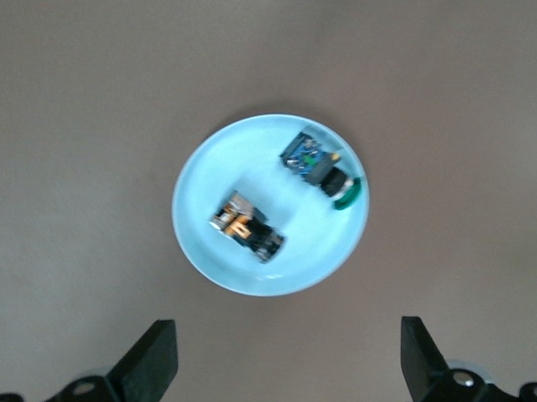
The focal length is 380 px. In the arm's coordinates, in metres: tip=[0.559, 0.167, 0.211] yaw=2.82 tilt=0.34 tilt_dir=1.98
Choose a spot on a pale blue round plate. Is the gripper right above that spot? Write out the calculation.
Pale blue round plate: pixel (238, 158)
Where the gripper would land: (252, 175)
Offset right in the image ≈ -0.011 m
Offset up in the image ≈ 0.017 m
Image right, in the arm's axes = (cos(yaw), sin(yaw)) = (cos(2.82), sin(2.82)) = (-0.949, 0.316)
Image up, in the arm's axes = (-sin(yaw), cos(yaw)) = (-0.316, -0.949)
Move = offset right × image right + offset up × image up = -0.011 × (-0.949, 0.316) + 0.017 × (-0.316, -0.949) = (0.005, -0.020) m
Target = tip + move = (0.559, 0.167) + (0.005, -0.020) = (0.564, 0.147) m
Length of the move = √(0.005² + (-0.020)²) = 0.021 m
Lined up (within 0.02 m)? 0.021 ≥ 0.02, so no
